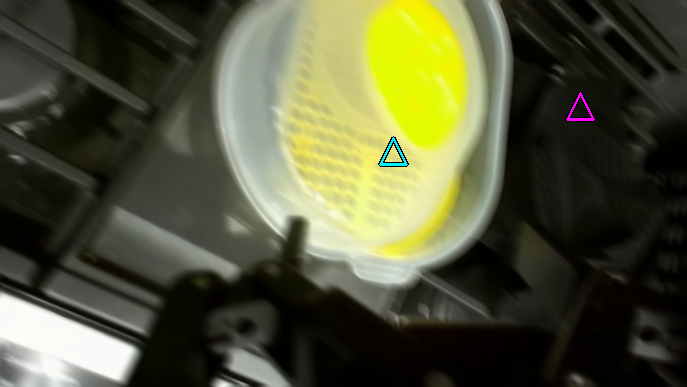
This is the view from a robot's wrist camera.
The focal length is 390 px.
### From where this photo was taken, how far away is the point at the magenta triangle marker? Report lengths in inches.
15.4 in

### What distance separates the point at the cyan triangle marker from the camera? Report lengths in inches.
9.0 in

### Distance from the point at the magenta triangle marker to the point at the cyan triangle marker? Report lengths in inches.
10.6 in

